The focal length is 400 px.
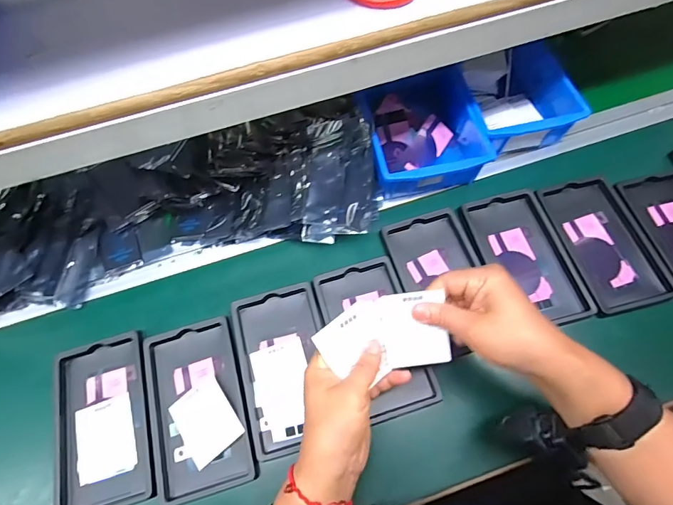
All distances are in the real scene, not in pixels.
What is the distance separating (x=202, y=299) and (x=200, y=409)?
135 millimetres

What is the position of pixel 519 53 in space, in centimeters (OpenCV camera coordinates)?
(25.4, -27.8, 54.0)

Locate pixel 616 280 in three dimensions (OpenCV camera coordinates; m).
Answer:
(0.317, 0.030, 0.466)

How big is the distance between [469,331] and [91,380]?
38.8 centimetres

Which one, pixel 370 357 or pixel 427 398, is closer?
pixel 370 357

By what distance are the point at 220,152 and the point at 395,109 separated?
24.2cm

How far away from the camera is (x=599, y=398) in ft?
1.007

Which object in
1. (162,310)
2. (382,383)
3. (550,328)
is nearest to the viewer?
(550,328)

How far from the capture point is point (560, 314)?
1.518 feet

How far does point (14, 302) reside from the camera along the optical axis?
44.9 cm

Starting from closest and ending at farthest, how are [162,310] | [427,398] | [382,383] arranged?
[382,383] → [427,398] → [162,310]

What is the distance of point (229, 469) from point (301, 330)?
14.7 cm

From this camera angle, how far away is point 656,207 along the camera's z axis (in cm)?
49.3

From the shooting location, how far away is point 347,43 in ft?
0.999

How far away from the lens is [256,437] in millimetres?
397

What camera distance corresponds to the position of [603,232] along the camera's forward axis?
0.482 metres

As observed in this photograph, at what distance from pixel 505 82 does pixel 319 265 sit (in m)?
0.353

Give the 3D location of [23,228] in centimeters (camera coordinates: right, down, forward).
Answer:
(-37.4, -2.9, 45.9)

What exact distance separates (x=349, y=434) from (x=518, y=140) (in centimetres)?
40.7

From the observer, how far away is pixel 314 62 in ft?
1.004

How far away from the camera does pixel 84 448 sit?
15.90 inches

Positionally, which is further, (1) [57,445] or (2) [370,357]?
(1) [57,445]

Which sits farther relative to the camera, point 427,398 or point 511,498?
point 511,498
